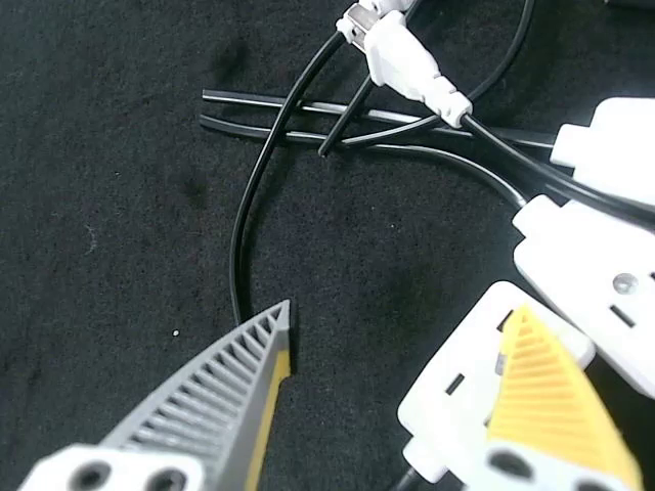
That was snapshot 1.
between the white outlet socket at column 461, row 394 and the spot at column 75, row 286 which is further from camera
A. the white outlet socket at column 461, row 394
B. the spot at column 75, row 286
B

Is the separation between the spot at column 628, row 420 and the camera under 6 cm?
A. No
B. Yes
A

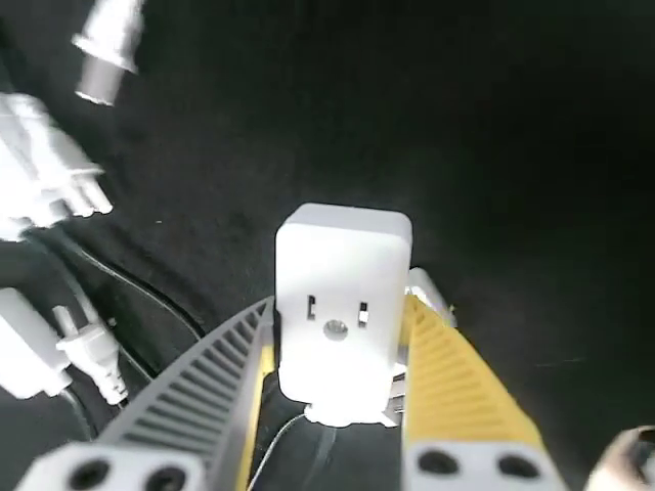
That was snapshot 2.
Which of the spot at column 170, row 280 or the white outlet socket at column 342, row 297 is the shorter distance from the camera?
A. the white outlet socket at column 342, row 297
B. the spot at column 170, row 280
A

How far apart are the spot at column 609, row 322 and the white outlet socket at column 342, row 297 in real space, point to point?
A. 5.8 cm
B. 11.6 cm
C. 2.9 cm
B

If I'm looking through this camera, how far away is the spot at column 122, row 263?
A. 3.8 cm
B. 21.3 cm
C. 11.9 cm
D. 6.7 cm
B

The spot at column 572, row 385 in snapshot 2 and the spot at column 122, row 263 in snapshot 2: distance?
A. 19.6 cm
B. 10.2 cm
A

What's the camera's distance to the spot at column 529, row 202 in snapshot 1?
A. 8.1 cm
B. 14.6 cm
B

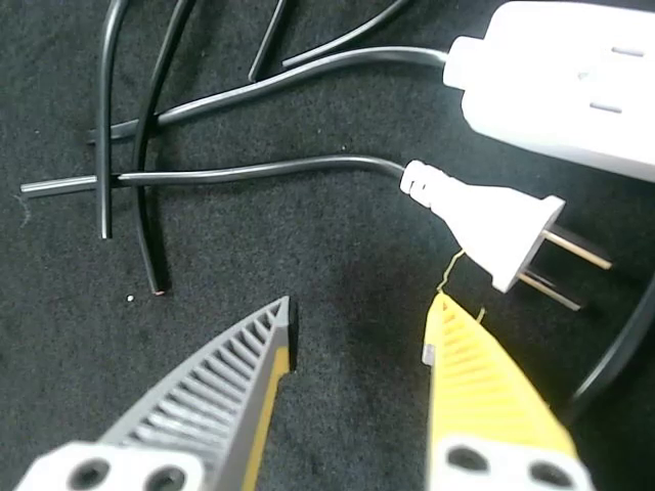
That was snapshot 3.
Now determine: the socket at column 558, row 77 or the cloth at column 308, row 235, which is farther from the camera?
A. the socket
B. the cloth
B

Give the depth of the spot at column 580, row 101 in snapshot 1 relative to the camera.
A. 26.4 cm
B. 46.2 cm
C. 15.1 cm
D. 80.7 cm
C

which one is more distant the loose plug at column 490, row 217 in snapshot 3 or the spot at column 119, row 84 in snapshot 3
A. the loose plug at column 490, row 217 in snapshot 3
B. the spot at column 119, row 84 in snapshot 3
B

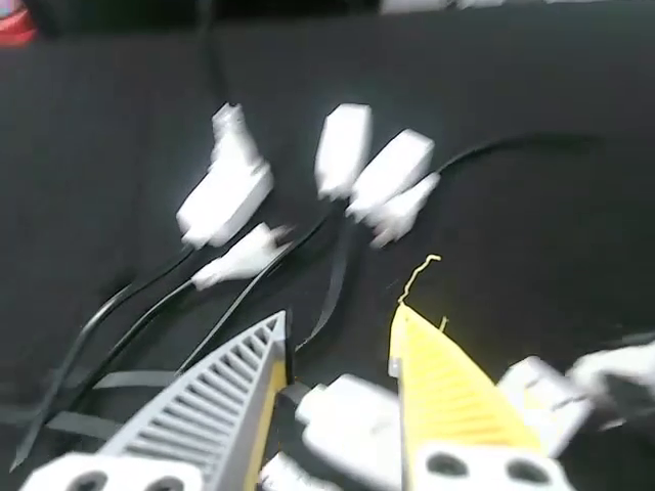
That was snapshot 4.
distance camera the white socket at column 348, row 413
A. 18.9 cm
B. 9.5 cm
A

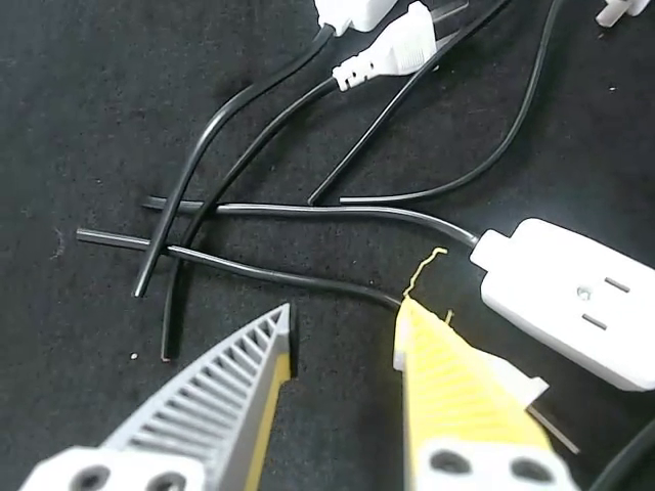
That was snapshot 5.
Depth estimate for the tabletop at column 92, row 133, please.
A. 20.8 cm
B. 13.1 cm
A

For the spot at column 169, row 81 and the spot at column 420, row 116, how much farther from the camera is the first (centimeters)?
3.1 cm

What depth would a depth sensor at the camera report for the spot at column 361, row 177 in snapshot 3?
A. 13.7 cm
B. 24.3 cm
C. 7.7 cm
A

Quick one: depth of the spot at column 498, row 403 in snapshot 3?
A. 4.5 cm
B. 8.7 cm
B

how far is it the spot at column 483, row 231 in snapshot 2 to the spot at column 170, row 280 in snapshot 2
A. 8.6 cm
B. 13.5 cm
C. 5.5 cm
B

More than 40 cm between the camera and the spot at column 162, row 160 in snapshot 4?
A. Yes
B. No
B

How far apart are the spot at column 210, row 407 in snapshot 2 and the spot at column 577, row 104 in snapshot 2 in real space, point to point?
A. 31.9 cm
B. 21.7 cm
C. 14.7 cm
C

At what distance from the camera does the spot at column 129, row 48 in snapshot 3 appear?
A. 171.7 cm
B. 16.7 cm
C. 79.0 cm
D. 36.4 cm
B

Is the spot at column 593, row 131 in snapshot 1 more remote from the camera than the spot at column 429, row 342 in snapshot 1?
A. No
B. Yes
A

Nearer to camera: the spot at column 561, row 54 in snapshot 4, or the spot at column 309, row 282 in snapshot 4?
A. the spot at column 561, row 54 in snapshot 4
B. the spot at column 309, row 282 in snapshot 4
B

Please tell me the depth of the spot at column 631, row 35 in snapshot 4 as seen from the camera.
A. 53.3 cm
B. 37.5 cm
B

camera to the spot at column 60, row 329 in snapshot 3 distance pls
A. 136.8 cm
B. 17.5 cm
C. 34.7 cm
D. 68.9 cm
B

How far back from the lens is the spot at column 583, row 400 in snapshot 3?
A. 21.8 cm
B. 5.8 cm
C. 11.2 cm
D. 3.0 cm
C

